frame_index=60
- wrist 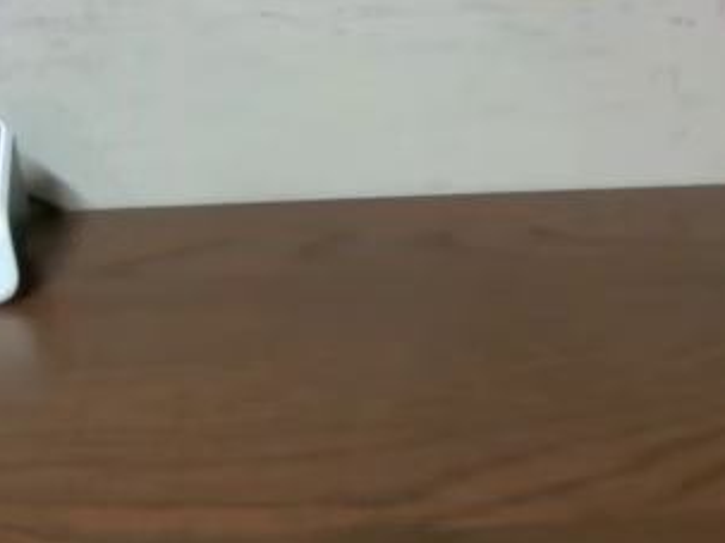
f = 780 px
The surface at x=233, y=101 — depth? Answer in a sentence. From the viewpoint of this photo, the surface at x=233, y=101 is 22.8 in away.
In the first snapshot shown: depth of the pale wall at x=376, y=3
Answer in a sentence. Relative to the camera, the pale wall at x=376, y=3 sits at a depth of 21.8 in.
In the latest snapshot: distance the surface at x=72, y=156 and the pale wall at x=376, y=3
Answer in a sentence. A string stretched from the surface at x=72, y=156 to the pale wall at x=376, y=3 would measure 10.0 in.
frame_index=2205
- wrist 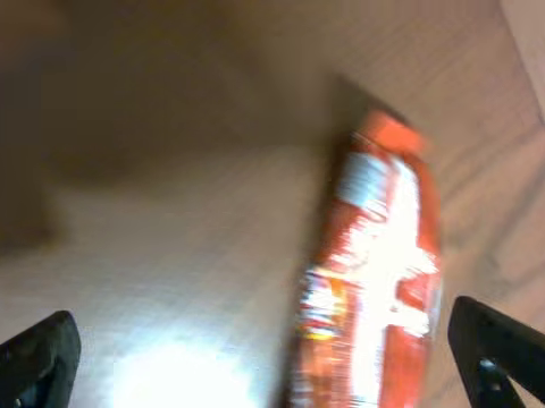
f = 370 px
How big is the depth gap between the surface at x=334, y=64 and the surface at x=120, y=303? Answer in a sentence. How much farther the surface at x=334, y=64 is than the surface at x=120, y=303 from the camera: 1.0 in.
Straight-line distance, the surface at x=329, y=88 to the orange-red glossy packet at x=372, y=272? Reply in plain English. Straight-line distance, the surface at x=329, y=88 to the orange-red glossy packet at x=372, y=272: 3.2 in.
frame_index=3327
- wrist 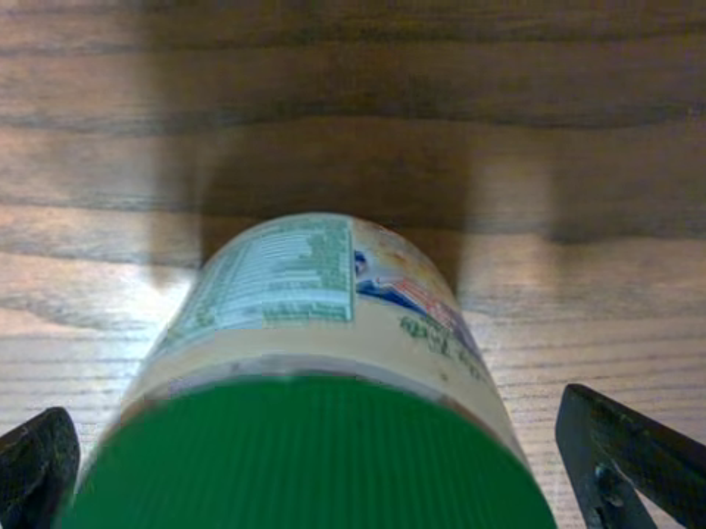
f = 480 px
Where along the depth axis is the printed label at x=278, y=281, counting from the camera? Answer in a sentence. From the viewpoint of this photo, the printed label at x=278, y=281 is 2.9 in away.
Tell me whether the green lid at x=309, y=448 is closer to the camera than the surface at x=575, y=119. yes
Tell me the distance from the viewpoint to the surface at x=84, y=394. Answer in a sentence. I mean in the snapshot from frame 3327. The image puts the surface at x=84, y=394 at a depth of 5.2 in.
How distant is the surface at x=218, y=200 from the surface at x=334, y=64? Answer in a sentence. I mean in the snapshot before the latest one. The 3D distance between the surface at x=334, y=64 and the surface at x=218, y=200 comes to 3.0 in.
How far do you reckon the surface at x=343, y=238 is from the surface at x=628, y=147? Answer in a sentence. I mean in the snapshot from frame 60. The Euclidean distance from the surface at x=343, y=238 to the surface at x=628, y=147 measures 9.5 in.
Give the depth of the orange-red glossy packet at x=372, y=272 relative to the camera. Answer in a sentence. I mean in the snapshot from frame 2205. The camera depth at the orange-red glossy packet at x=372, y=272 is 6.5 in.
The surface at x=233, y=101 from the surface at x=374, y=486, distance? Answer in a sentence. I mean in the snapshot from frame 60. The distance separating the surface at x=233, y=101 and the surface at x=374, y=486 is roughly 13.6 in.
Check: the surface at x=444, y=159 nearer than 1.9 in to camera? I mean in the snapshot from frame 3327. no
